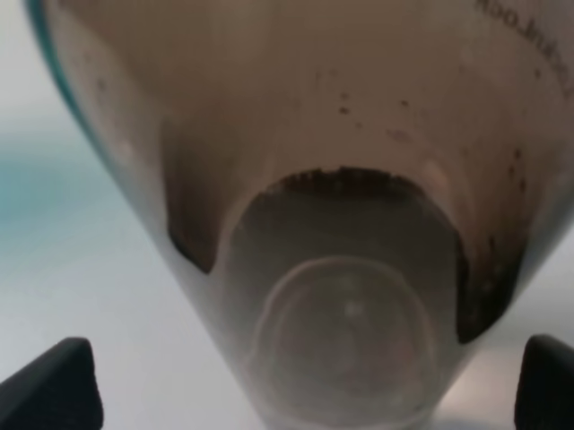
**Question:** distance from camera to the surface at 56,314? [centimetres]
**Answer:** 21.2 cm

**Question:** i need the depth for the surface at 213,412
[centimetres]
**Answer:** 18.9 cm

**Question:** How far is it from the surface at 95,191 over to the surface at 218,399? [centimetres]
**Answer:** 10.9 cm

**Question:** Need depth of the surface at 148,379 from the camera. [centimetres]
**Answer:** 19.7 cm

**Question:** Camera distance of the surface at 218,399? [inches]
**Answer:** 7.5 in

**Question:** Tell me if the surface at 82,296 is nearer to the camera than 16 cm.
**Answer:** No

